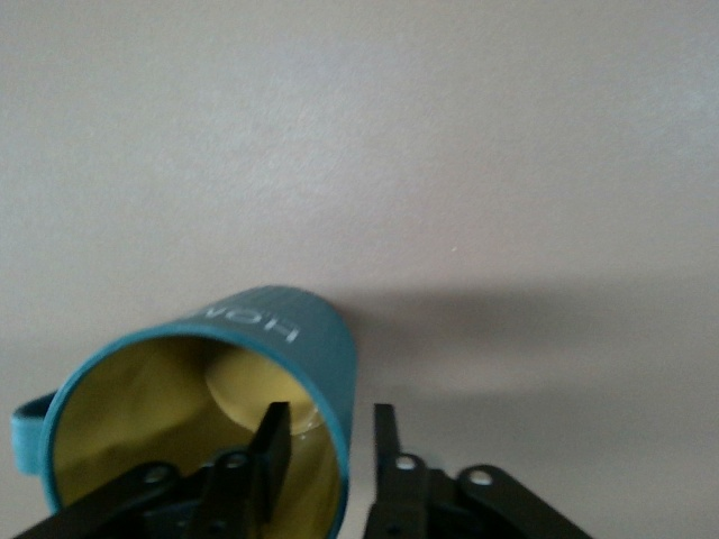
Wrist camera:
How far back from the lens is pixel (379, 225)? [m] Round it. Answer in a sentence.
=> Pixel (379, 225) sits about 0.20 metres away.
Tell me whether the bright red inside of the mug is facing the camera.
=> It faces the camera, but it's yellowish, not red.
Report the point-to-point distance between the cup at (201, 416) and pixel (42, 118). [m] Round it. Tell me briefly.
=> About 0.16 metres.
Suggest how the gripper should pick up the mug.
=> Pinch its rim or wall gently, one finger inside.
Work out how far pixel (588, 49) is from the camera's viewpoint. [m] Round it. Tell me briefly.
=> Maybe 0.19 metres.
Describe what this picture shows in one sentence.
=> A blue mug with a yellowish inside and pale lettering lies on its side on a plain light surface, with black gripper fingers at the bottom edge.
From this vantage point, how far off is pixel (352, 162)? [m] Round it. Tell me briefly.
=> Close to 0.20 metres.
